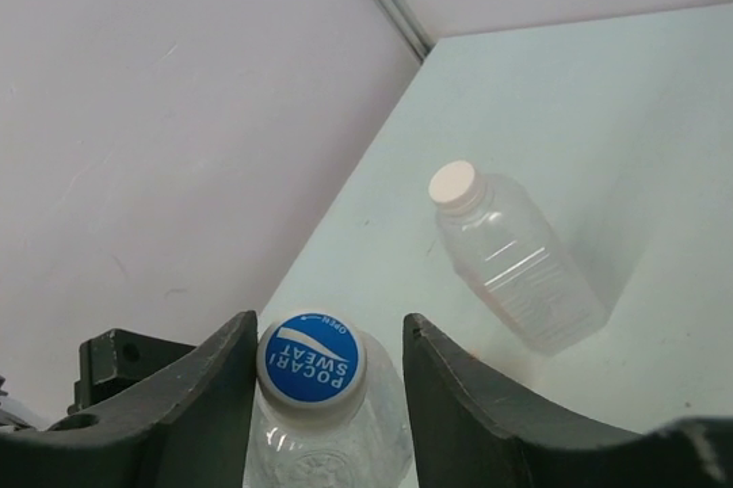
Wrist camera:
toward the blue bottle cap at pixel x=310, y=359, the camera-relative depth direction for the white cap at pixel x=453, y=183: closer
direction to move the blue bottle cap at pixel x=310, y=359 to reach the white cap at pixel x=453, y=183, left or right: right
The vertical direction in the picture that takes the blue bottle cap at pixel x=310, y=359 to the white cap at pixel x=453, y=183 is up.
